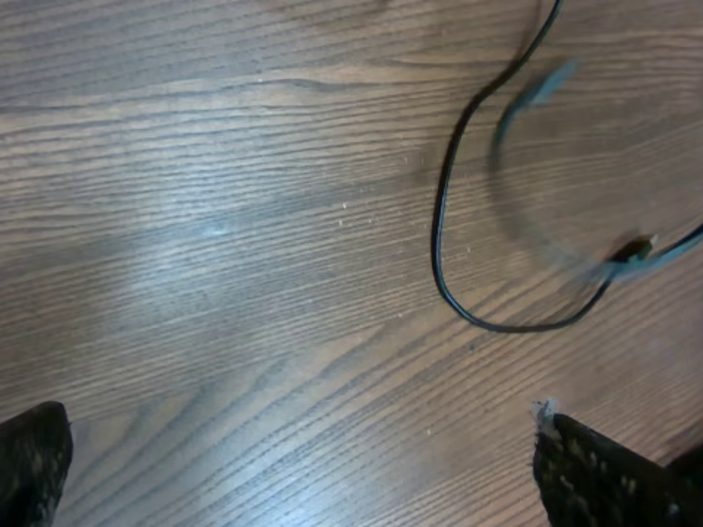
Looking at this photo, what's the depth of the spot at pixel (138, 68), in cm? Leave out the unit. 24.0
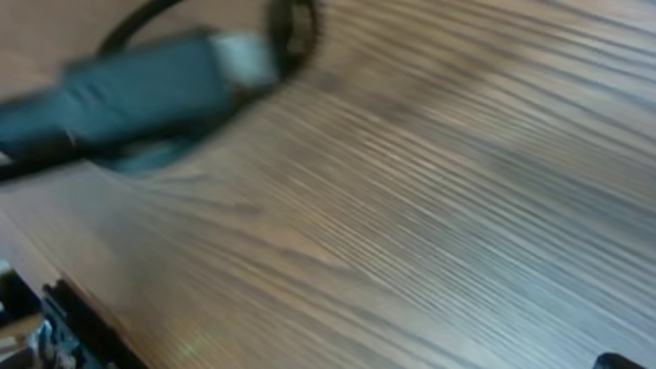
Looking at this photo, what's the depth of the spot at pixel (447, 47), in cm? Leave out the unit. 21.6
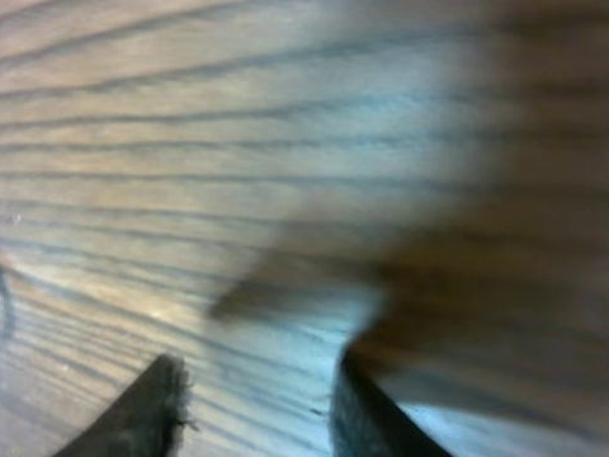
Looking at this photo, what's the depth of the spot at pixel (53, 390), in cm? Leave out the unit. 14.9
